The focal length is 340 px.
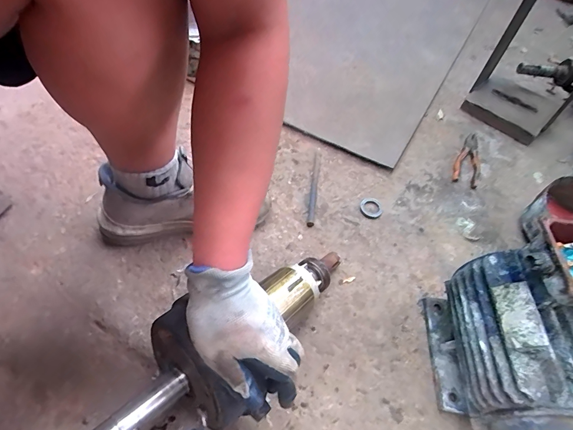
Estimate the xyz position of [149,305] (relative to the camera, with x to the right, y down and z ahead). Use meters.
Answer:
(-0.220, 0.145, 0.544)

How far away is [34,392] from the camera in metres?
0.45

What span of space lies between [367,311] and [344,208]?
224 mm

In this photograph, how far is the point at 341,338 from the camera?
1.792ft

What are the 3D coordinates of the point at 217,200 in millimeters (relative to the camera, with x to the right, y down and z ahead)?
(-66, -14, 323)

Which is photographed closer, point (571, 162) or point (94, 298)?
point (94, 298)

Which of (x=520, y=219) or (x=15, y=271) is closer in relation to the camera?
(x=15, y=271)

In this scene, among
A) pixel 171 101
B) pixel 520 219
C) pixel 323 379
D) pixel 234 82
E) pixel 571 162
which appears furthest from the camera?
pixel 571 162

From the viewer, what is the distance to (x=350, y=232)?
686 mm

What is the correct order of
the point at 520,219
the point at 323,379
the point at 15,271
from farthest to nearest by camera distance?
1. the point at 520,219
2. the point at 15,271
3. the point at 323,379

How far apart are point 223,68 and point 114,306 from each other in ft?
1.38

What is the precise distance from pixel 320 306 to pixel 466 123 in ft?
2.17

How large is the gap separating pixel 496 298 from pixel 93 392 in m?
0.55

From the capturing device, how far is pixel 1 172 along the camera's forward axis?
680mm

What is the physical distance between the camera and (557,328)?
0.40 m

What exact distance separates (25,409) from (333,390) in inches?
16.24

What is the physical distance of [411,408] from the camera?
19.54 inches

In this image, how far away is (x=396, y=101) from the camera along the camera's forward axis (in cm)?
96.0

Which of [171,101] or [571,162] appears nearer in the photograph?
[171,101]

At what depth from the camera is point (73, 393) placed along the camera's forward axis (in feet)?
1.51

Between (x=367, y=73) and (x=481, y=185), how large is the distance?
46.5 centimetres

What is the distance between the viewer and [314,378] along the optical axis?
50.0cm

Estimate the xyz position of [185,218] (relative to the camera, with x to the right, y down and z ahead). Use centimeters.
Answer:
(-17.8, 0.7, 59.9)
